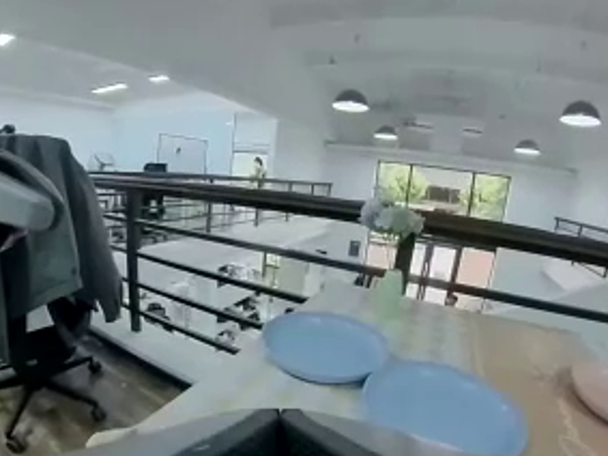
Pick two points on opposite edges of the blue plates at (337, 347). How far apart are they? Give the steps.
True size ≈ 23.7 cm
Opposite edges: (265, 347), (387, 347)
Size in the image = 387 - 265 = 122 px
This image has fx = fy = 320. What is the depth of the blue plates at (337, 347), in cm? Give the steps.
Depth = focal length * true size / size in the image = 320 * 23.7 / 122 = 62.2 cm
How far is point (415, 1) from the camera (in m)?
3.20
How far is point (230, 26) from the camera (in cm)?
387.5
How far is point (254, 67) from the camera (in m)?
4.67
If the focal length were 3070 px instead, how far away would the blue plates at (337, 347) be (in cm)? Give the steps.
Depth = focal length * true size / size in the image = 3070 * 23.7 / 122 = 596.4 cm
